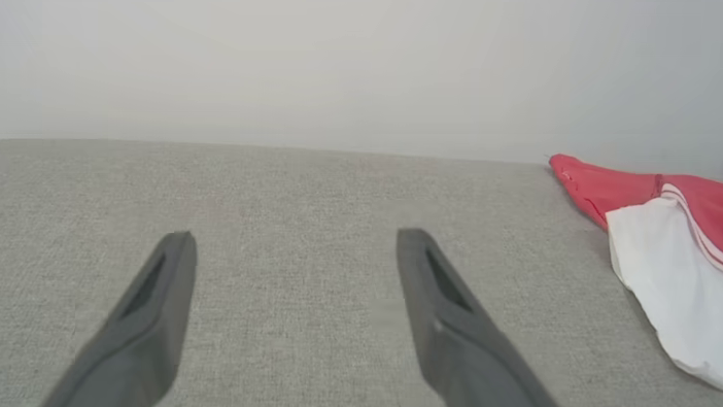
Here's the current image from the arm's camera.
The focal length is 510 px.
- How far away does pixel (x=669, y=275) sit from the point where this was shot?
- 33.3cm
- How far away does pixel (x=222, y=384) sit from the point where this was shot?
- 24.4cm
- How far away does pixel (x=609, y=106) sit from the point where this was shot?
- 69.1cm
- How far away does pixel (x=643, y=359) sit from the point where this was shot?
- 29.3cm
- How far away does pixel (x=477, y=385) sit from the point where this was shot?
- 7.1cm
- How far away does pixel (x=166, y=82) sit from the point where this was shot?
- 55.3cm
